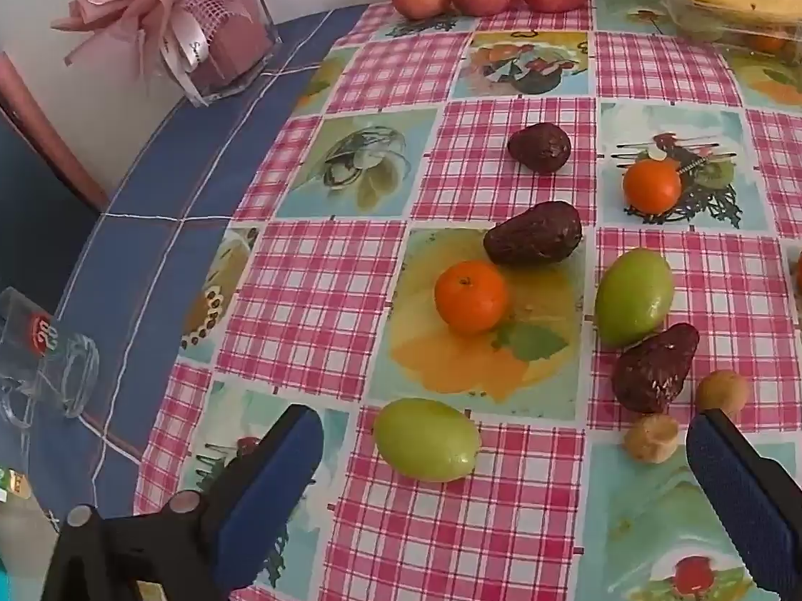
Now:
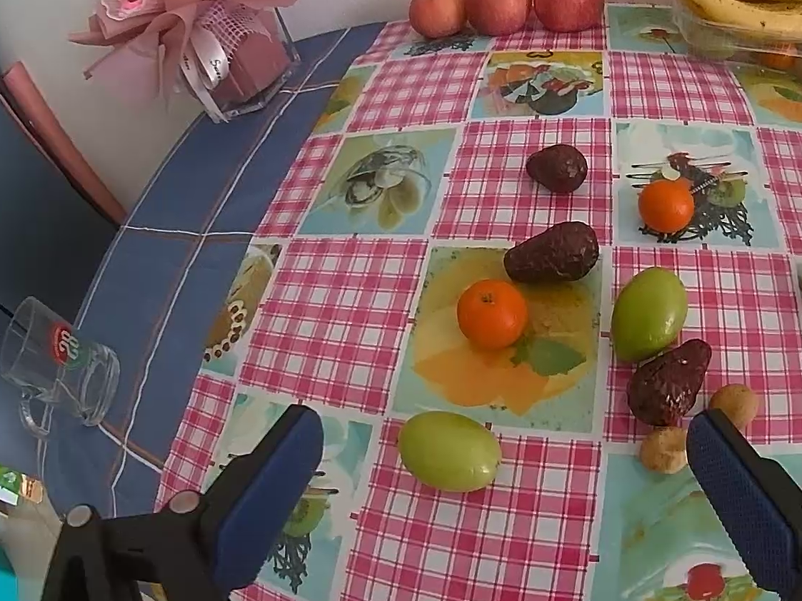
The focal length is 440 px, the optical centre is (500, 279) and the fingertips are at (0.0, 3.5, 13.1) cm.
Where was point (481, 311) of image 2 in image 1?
[460, 294]
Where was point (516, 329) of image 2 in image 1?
[496, 313]
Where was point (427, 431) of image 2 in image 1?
[404, 419]
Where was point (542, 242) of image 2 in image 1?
[523, 223]
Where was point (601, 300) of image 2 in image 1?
[585, 283]
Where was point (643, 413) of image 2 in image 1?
[628, 400]
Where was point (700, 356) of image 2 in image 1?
[687, 341]
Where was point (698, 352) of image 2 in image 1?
[685, 337]
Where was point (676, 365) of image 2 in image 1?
[663, 350]
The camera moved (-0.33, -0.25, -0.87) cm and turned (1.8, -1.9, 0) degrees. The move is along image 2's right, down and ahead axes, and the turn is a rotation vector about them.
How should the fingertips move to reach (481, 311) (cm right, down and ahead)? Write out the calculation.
Match in image 1: (460, 294)
Lens distortion: small
Without the rotation = (460, 294) rotated by (-1.8, 1.9, 0) degrees = (475, 308)
Disparity in x = 475 - 481 = -6 px, too small to triangulate
Depth: about 23.6 cm
Right of the camera = (x - centre x) * depth / focal length = (481 - 500) * 23.6 / 440 = -1.0 cm
Down from the camera = (y - centre y) * depth / focal length = (311 - 279) * 23.6 / 440 = 1.7 cm
From the fingertips = (right, down, depth) - fingertips = (-1.0, 1.7, 23.6) - (0.0, 3.5, 13.1) = (-1.0, -1.8, 10.5) cm
Between the fingers? no
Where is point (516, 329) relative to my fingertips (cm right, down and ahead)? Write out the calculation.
Match in image 1: (496, 313)
Lens distortion: small
Without the rotation = (496, 313) rotated by (-1.8, 1.9, 0) degrees = (511, 327)
Disparity in x = 511 - 516 = -5 px, too small to triangulate
Depth: about 23.7 cm
Right of the camera = (x - centre x) * depth / focal length = (516 - 500) * 23.7 / 440 = 0.9 cm
Down from the camera = (y - centre y) * depth / focal length = (329 - 279) * 23.7 / 440 = 2.7 cm
From the fingertips = (right, down, depth) - fingertips = (0.9, 2.7, 23.7) - (0.0, 3.5, 13.1) = (0.9, -0.8, 10.6) cm
Between the fingers? no
